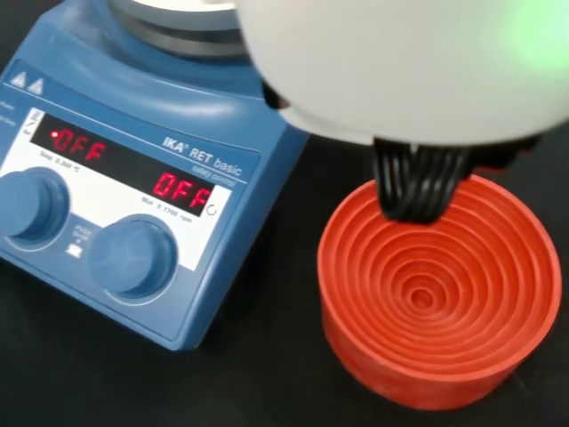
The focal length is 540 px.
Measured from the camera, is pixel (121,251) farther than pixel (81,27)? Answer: Nope.
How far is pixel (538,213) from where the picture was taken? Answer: 27.6 cm.
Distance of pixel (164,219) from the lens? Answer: 25.2 cm.
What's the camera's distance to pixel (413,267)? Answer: 26.0 cm.
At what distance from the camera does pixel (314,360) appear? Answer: 25.2 cm.
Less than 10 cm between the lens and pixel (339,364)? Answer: Nope.
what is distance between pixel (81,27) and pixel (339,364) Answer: 22.2 cm.
